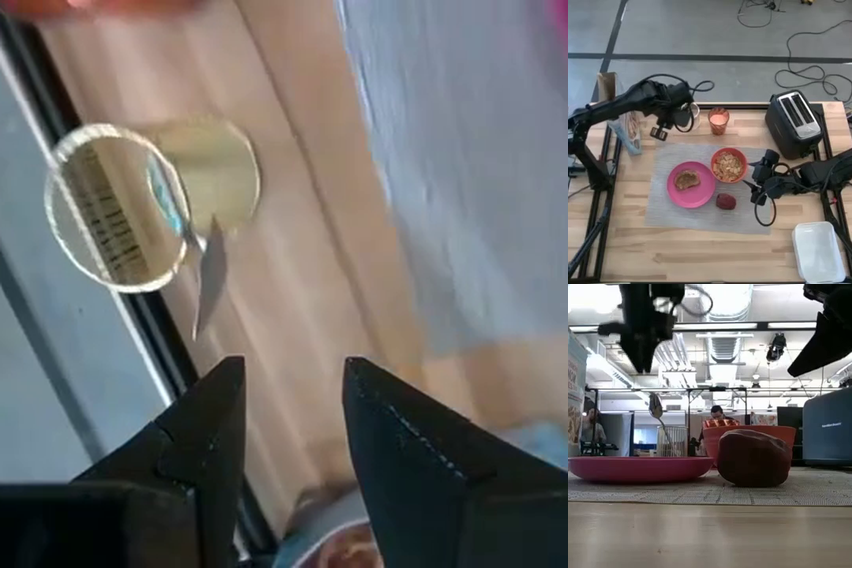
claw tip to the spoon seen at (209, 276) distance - 25.5 centimeters
